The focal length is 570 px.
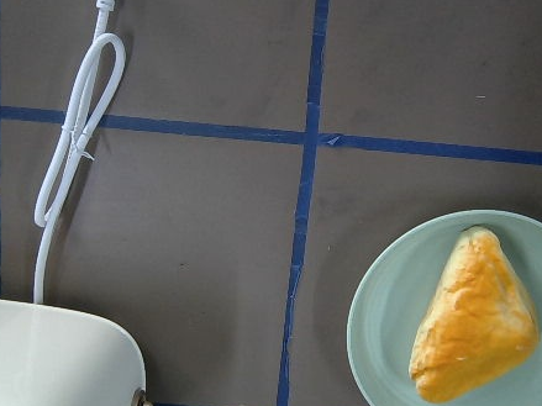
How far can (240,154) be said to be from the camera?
0.447 meters

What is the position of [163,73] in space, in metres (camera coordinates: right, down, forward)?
(-0.081, -0.098, 0.437)

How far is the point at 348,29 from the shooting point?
0.426 m

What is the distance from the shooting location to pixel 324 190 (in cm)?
44.9

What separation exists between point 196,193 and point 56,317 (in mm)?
145

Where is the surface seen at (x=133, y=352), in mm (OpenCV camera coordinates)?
(-109, 119, 452)

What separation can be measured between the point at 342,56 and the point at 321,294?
188 mm

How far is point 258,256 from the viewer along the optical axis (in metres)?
0.461

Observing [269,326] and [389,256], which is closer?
[389,256]

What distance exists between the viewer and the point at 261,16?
16.82 inches

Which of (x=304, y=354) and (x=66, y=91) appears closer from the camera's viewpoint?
(x=66, y=91)

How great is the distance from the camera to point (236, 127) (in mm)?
443

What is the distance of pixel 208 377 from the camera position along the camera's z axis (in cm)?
48.1

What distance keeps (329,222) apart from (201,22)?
0.591ft

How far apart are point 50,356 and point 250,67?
0.824 feet

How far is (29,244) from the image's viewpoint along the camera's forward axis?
46.6cm

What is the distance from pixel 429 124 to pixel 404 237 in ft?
0.293

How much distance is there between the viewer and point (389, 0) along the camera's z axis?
0.421 metres

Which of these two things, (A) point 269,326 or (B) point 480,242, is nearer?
(B) point 480,242

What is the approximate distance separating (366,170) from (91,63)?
220mm

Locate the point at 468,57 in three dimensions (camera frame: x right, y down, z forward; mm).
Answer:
(148, -109, 426)
